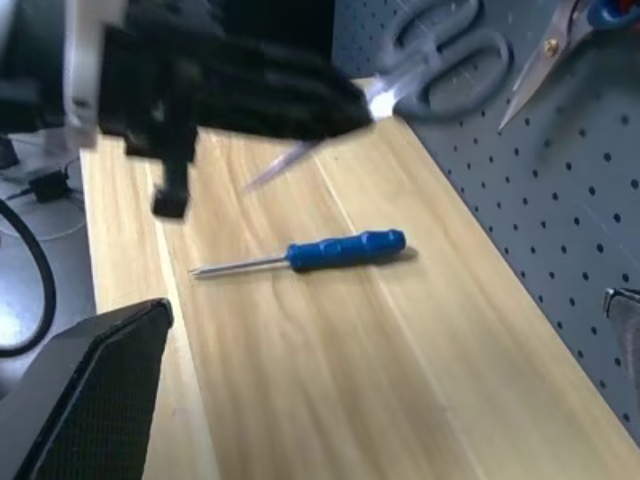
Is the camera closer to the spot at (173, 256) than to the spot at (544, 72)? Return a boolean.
false
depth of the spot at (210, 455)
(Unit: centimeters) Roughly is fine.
35cm
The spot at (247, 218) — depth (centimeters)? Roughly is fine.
49cm
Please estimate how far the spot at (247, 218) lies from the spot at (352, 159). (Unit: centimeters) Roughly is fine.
12cm
